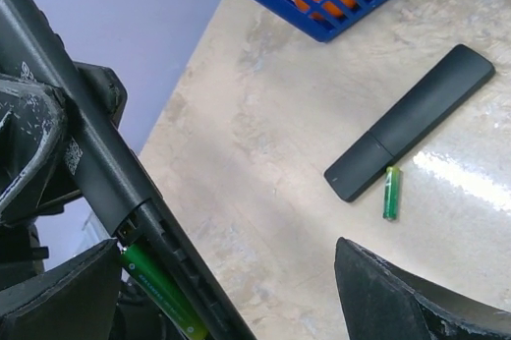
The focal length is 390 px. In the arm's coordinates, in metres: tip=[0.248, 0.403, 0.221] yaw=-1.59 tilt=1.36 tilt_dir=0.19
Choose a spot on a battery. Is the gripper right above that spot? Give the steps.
Battery: pixel (142, 268)
Spot straight below the gripper: (229, 247)
Offset right in the picture ≈ -0.017 m
Offset up in the picture ≈ -0.010 m
Picture right, in the arm's axes = (cos(yaw), sin(yaw)) = (cos(-1.59), sin(-1.59)) = (-0.019, -1.000)
Picture up, in the arm's axes = (-sin(yaw), cos(yaw)) = (1.000, -0.019)
Move = offset right · picture right + offset up · picture up = -0.017 · (-0.019, -1.000) + (-0.010) · (1.000, -0.019) = (-0.010, 0.017) m
Goal = tip + move = (0.248, 0.403) + (-0.010, 0.017) = (0.238, 0.420) m
Distance to move = √((-0.010)² + 0.017²) = 0.01972 m
Lined up (within 0.02 m)? 0.01972 < 0.02, so yes
